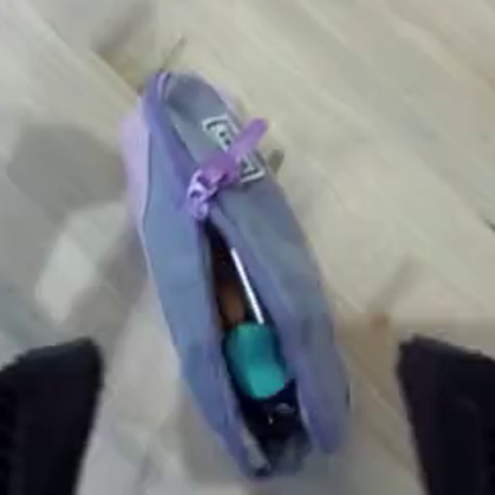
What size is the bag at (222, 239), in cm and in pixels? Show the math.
Physical size: about 22.3 cm
Endpoints: (167, 73), (299, 467)
Size in pixels = sqrt((299 - 167)^2 + (467 - 73)^2) = 416 px
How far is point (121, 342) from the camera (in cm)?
44.5
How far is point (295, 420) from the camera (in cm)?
39.9
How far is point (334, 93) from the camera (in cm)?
44.2
